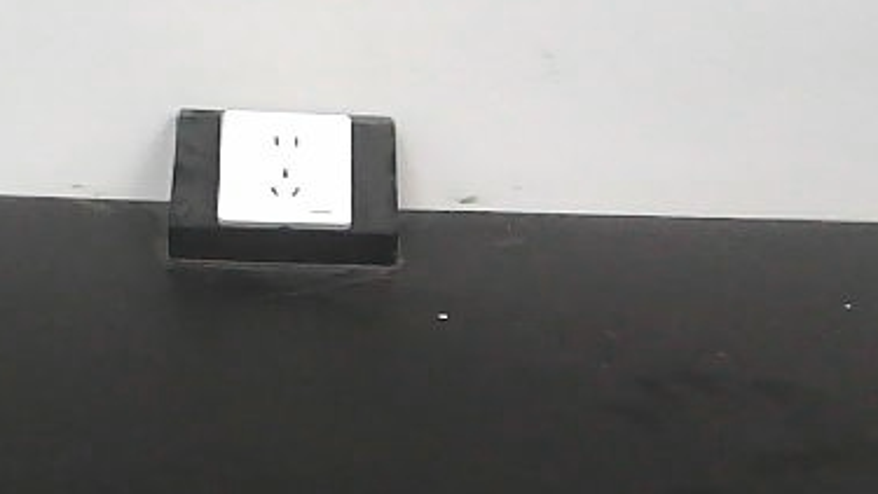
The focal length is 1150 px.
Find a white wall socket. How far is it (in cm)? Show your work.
Pixel: (284, 160)
Edge pixels: (221, 167), (352, 171)
Apparent size = √((352 − 221)² + (171 − 167)²) = 131 px
Real size ≈ 8.6 cm
Depth = focal length × real size ÷ apparent size = 1150 × 8.6 ÷ 131 = 75.5 cm
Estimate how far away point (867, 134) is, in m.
0.812
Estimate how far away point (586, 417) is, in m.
0.618
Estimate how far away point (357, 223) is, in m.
0.742
